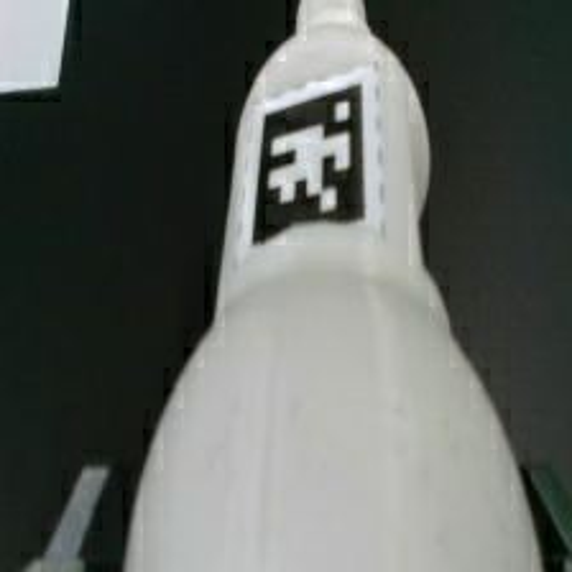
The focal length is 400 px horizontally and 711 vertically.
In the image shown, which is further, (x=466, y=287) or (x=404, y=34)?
(x=404, y=34)

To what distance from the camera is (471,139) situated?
5.05 inches

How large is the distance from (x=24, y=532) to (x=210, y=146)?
0.245 feet

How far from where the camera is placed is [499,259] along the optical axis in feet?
0.381

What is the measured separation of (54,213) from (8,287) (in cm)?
1.6

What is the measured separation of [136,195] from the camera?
120 mm

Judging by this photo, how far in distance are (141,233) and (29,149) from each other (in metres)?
0.041

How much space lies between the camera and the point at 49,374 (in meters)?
0.104

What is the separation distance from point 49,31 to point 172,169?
56 millimetres

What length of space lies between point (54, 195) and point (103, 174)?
14 millimetres

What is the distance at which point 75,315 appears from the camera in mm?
109

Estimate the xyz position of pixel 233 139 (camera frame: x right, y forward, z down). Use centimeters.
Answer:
(-1.8, 12.6, -2.5)

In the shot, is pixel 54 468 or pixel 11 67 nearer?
pixel 54 468

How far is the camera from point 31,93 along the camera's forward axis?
0.130 metres

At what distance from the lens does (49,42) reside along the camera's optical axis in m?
0.136

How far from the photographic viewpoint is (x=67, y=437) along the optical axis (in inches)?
3.92

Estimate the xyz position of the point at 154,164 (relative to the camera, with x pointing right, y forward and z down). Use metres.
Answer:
(-0.041, 0.123, -0.020)

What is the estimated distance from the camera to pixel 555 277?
115 mm

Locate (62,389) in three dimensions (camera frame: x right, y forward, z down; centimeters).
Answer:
(-5.8, 10.3, 1.5)

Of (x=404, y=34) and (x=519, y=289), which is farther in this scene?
(x=404, y=34)

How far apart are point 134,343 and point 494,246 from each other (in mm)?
102
